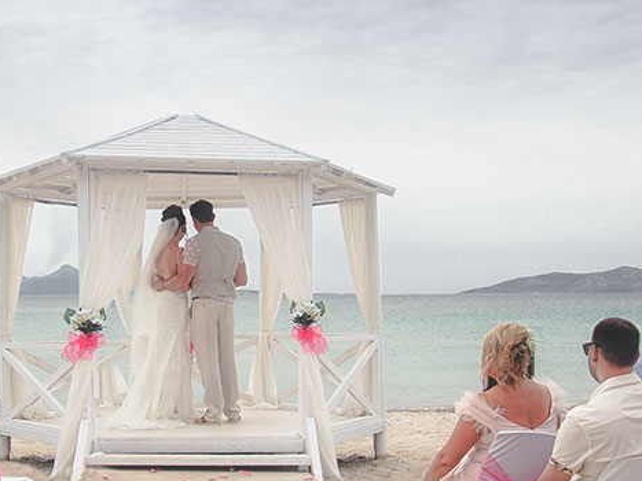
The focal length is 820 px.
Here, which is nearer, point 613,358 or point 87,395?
point 613,358

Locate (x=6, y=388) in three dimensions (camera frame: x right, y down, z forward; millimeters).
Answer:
(-3120, 1464, 7680)

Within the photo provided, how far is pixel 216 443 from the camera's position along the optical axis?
7.13m

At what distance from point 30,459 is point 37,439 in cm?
87

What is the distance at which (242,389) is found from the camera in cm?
1070

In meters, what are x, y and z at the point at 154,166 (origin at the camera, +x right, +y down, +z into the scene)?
(-1.51, -0.67, 7.29)

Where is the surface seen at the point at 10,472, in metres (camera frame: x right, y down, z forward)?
(-2.93, 2.20, 7.28)

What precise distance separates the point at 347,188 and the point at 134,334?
2807 mm

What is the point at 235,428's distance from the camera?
7771 millimetres

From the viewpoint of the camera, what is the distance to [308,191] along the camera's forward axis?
7846 mm

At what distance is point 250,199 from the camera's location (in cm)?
774

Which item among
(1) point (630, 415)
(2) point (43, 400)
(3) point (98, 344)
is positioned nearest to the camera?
(1) point (630, 415)

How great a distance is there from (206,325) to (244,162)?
5.41ft

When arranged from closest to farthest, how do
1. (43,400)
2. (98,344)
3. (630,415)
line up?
(630,415), (98,344), (43,400)

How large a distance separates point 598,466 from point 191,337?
5.13 metres

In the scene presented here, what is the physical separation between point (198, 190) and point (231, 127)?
4.96 ft

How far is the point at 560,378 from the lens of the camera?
25256 mm

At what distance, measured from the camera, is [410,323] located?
1826 inches

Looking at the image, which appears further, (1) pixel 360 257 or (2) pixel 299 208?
(1) pixel 360 257

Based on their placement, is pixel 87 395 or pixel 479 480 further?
pixel 87 395

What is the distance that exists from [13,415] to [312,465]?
3044 millimetres

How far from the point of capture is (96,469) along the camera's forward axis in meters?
6.91

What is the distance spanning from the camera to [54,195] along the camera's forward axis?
8.88 m
